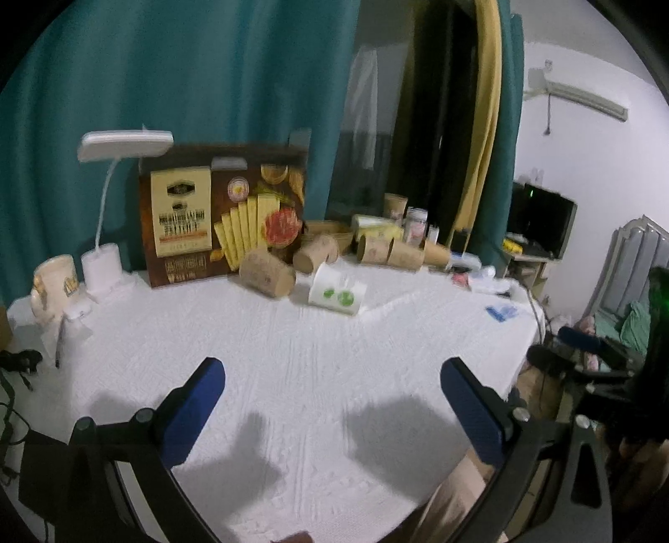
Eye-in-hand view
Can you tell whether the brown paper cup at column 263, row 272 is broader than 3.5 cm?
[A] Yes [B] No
A
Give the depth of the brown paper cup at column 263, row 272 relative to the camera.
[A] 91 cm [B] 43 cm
B
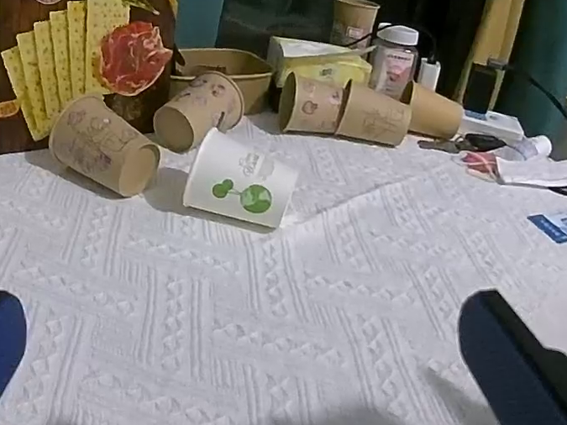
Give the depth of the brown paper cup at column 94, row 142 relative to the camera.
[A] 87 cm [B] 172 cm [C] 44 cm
C
